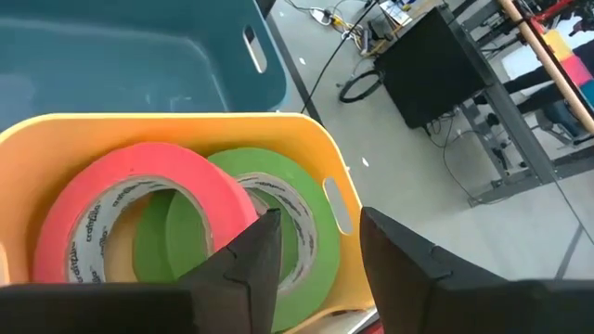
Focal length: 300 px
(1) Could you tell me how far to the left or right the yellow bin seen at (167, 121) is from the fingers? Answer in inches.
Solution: 3.2 in to the left or so.
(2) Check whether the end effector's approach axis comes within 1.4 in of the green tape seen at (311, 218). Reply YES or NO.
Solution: NO
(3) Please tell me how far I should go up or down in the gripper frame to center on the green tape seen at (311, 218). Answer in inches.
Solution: It's 2.2 in down.
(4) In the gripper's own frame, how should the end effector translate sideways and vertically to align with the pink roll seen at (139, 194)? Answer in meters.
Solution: You'd move 0.102 m to the left and 0.020 m down.
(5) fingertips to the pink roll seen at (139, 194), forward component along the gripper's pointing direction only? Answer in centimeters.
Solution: 6.5 cm.
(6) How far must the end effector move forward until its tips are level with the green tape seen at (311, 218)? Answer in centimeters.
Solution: Roughly 10.1 cm ahead of the tips.
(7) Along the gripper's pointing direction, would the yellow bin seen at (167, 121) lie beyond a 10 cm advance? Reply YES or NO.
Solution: NO
